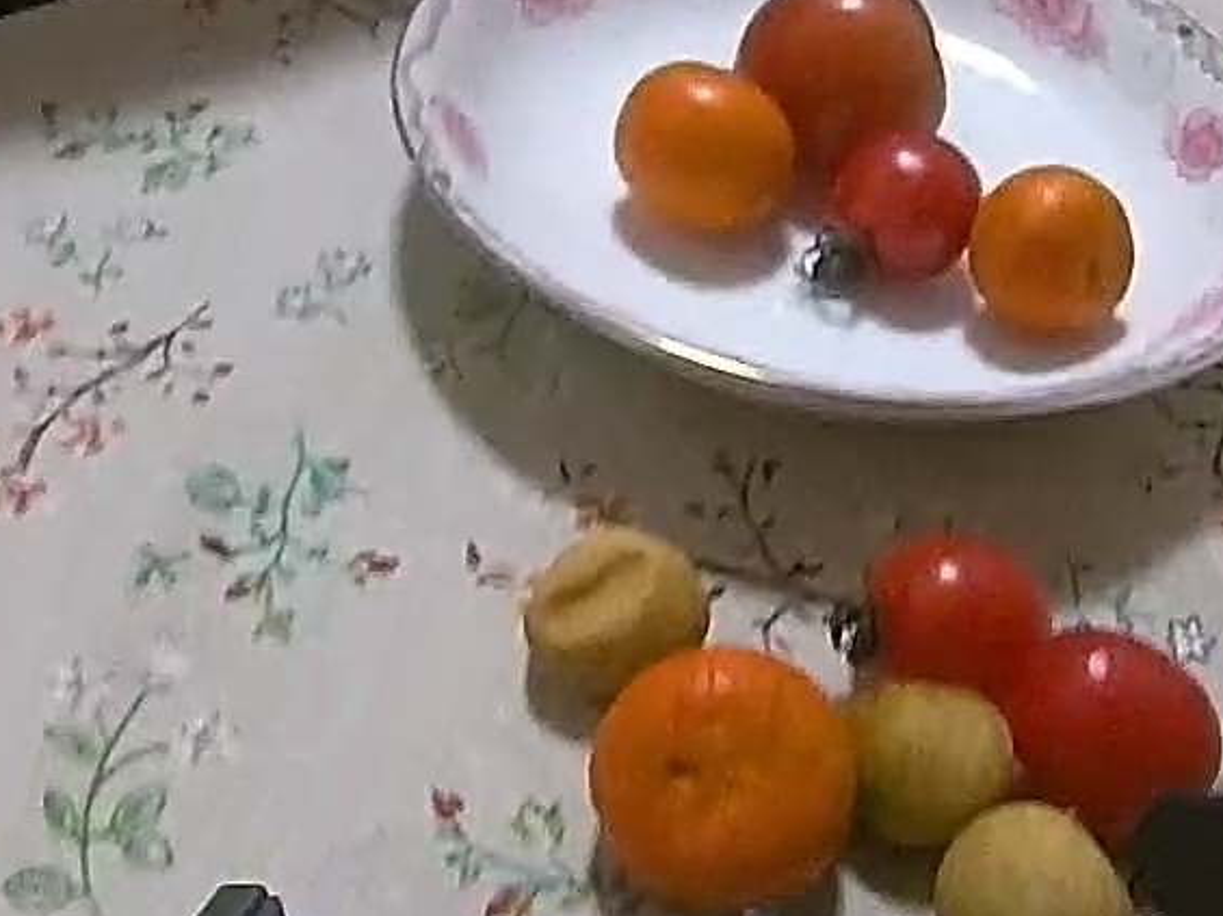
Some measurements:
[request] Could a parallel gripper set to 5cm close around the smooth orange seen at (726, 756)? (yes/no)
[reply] Yes.
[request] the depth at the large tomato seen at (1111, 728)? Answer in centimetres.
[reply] 21.8cm.
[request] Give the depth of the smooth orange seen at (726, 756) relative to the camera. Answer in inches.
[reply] 8.3in.
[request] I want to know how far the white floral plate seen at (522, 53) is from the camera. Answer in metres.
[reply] 0.335m.
